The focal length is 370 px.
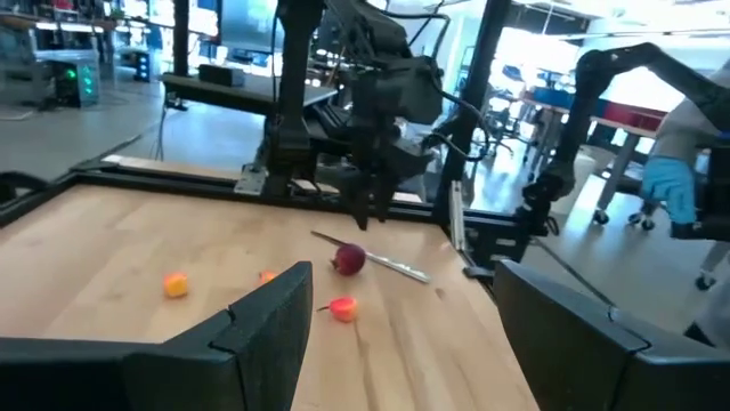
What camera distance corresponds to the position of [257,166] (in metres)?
0.867

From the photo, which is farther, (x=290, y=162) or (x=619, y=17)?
(x=619, y=17)

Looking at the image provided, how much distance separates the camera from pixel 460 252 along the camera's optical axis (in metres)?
0.723

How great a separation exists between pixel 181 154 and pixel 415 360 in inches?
133.92

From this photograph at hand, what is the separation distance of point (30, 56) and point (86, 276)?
15.951 feet

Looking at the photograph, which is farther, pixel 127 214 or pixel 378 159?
pixel 127 214

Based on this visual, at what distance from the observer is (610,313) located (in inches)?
2.82

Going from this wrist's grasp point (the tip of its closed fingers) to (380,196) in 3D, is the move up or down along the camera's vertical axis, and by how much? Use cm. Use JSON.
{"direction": "up", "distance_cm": 3.7}

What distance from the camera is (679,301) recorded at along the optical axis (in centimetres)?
251.6

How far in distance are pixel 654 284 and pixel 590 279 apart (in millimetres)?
561

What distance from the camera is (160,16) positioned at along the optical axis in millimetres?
5064

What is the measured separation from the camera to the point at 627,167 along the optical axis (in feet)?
11.890

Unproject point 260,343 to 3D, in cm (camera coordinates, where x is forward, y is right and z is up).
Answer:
(6.8, -2.0, -2.5)

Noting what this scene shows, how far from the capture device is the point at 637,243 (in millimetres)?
3410

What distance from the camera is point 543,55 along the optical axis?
4685 mm

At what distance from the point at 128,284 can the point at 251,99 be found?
0.791 m

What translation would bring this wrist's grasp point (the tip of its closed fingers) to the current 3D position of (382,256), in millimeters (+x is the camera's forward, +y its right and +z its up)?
(540, 16, -63)

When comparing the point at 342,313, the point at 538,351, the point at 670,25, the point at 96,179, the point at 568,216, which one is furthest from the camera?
the point at 670,25

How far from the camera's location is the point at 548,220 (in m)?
0.884

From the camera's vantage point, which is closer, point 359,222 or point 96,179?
point 359,222

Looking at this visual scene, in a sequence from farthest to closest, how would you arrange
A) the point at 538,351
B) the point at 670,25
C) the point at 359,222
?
1. the point at 670,25
2. the point at 359,222
3. the point at 538,351

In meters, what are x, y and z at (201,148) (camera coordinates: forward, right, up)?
(3.529, -1.599, 0.579)

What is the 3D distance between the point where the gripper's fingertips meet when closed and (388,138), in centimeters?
38.9

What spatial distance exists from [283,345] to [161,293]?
45.0cm

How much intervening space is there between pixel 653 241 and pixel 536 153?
1.681 meters

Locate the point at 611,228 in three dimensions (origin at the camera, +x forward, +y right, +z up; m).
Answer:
(3.698, 2.462, -0.197)

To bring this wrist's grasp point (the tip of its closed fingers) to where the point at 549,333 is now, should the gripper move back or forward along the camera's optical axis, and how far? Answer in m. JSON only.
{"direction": "back", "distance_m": 0.031}
